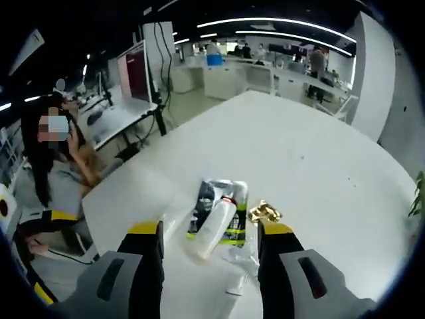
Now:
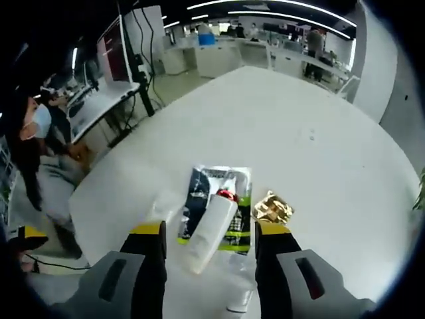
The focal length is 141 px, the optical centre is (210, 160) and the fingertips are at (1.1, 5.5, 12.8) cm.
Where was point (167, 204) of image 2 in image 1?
[177, 207]
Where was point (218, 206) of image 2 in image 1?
[221, 209]
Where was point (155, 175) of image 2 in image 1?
[169, 184]
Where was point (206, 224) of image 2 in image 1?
[210, 223]
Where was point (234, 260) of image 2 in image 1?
[232, 251]
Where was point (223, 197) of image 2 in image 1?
[225, 202]
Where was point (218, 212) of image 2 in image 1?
[221, 214]
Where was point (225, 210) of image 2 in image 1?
[226, 212]
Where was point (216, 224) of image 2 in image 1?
[219, 223]
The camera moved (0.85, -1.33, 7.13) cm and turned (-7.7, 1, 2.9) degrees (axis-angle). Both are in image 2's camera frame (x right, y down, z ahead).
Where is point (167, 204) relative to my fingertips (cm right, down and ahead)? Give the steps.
Match in image 1: (177, 207)
Lens distortion: small
Corrected for the turn = (177, 207) rotated by (7.7, -1, -2.9) degrees = (177, 188)
Shift in y = 188 − 204 = -16 px
Pixels from centre = 188 − 160 = 28 px
Depth = (focal length × move down − pixels from centre × move ahead) ÷ shift = (141 × (-1.33) − 28 × 7.13) ÷ (-16) = (-187.53 − 199.64) ÷ (-16) = -387.17 ÷ (-16) = 24.2 cm
Right of the camera ≈ -8.0 cm
Down from the camera ≈ 8.1 cm
From the fingertips = (right, down, depth) − fingertips = (-8.0, 8.1, 24.2) − (1.1, 5.5, 12.8) = (-9.1, 2.6, 11.4) cm
Is that point where the fingertips would close? no
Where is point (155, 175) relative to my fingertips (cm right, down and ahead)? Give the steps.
Match in image 1: (169, 184)
Lens distortion: too large to triangulate
Estimated depth ≈ 29.5 cm
Right of the camera ≈ -12.1 cm
Down from the camera ≈ 3.3 cm
From the fingertips = (right, down, depth) − fingertips = (-12.1, 3.3, 29.5) − (1.1, 5.5, 12.8) = (-13.2, -2.2, 16.7) cm
Is that point where the fingertips would close? no
